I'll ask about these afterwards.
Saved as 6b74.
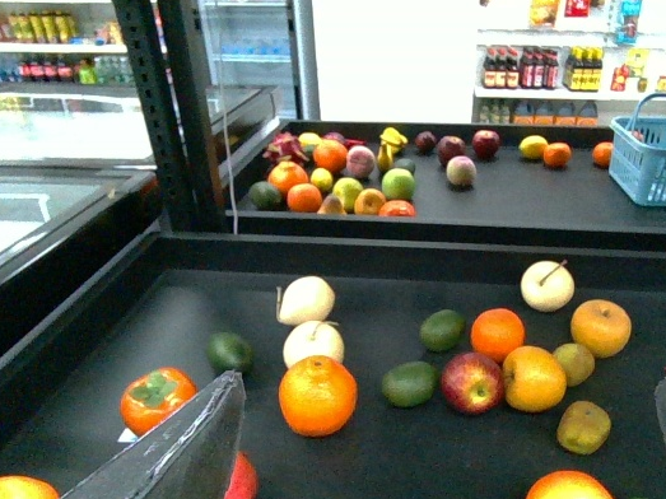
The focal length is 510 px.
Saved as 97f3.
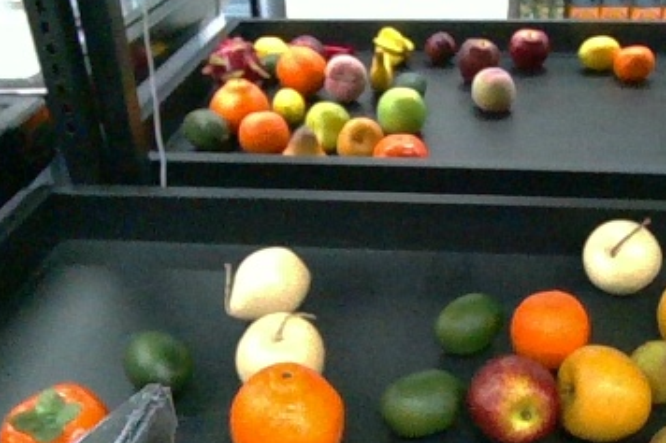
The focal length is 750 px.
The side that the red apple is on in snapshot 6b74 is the right.
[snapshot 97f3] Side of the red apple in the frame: right.
